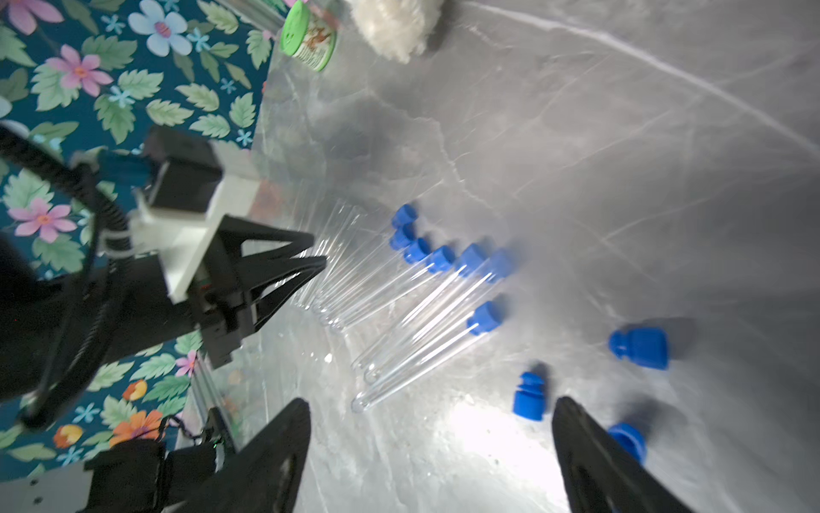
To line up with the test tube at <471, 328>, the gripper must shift right.
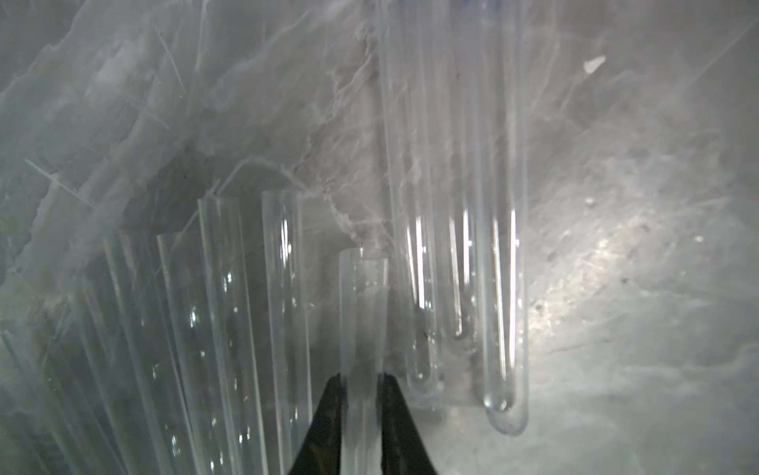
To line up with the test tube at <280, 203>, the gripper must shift left.
